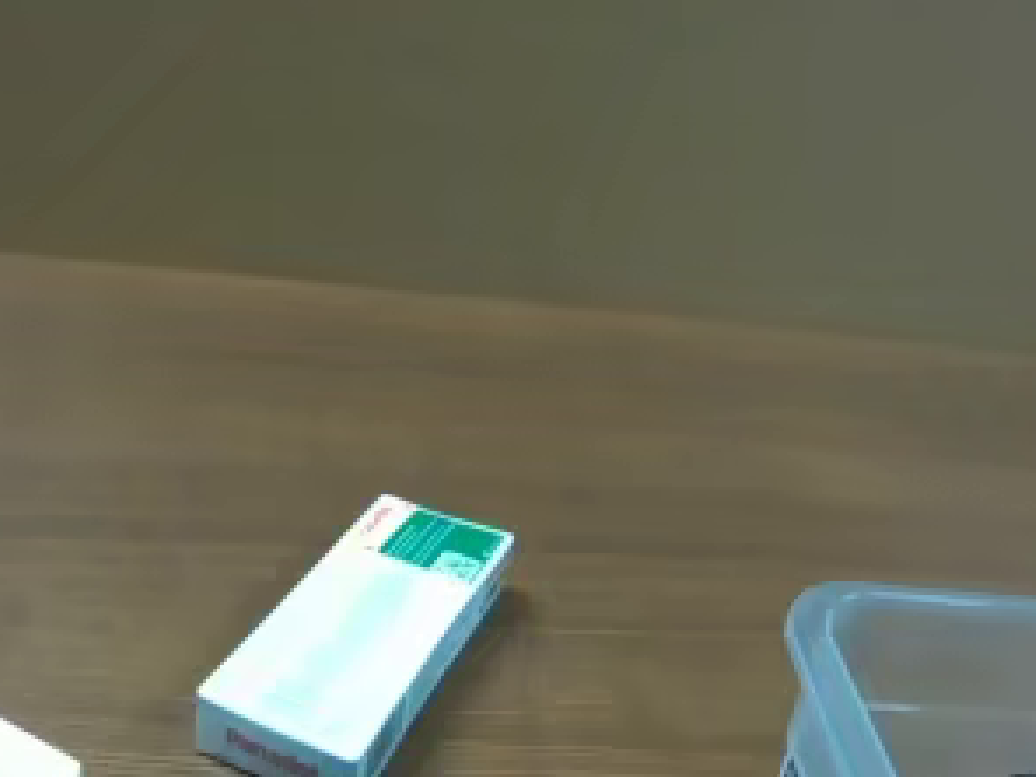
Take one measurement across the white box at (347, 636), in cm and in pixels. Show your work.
Physical size ≈ 5.1 cm
Edge pixels: (287, 596), (430, 692)
Apparent size = √((430 - 287)² + (692 - 596)²) = 172 px
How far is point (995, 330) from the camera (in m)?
0.65
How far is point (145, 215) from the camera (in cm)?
59.0
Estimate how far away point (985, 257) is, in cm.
62.9
